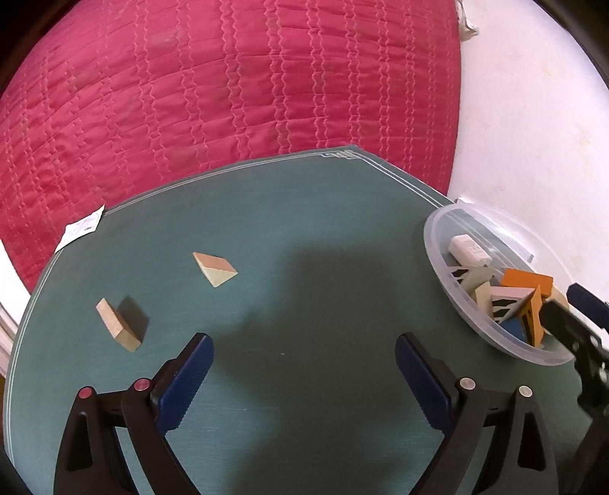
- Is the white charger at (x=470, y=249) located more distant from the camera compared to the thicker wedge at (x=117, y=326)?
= Yep
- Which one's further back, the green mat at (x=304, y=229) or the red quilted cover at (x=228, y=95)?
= red quilted cover
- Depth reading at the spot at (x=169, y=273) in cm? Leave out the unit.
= 22.7
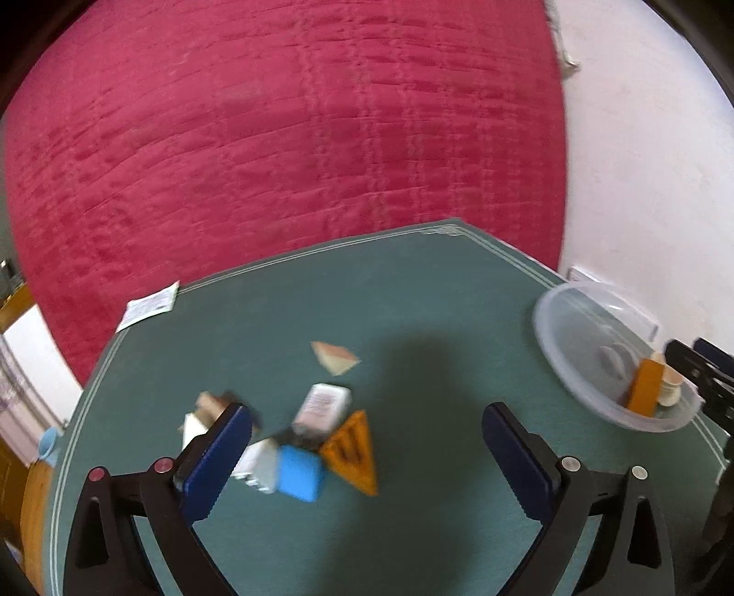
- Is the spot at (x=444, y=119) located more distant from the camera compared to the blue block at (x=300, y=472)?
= Yep
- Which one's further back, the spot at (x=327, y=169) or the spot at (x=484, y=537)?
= spot at (x=327, y=169)
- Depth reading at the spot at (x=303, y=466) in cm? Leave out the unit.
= 16.5
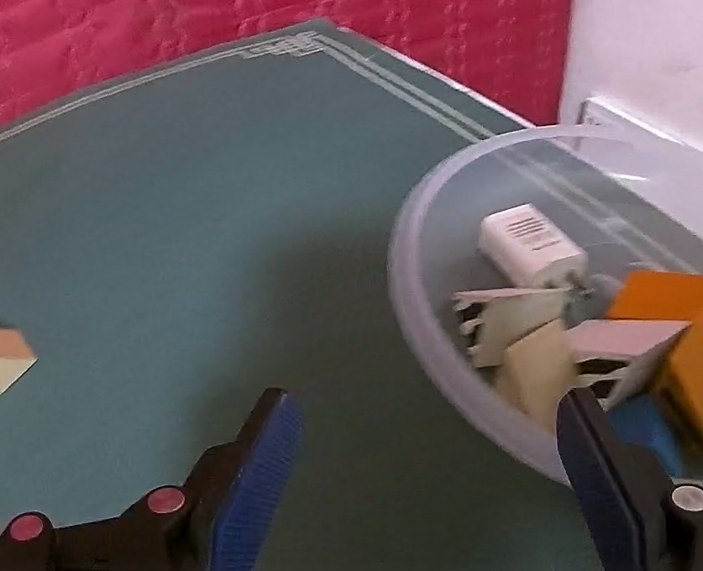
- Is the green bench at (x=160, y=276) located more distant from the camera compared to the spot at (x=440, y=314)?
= Yep
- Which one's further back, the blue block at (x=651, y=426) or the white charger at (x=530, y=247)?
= white charger
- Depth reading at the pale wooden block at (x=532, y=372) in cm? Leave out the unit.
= 16.8
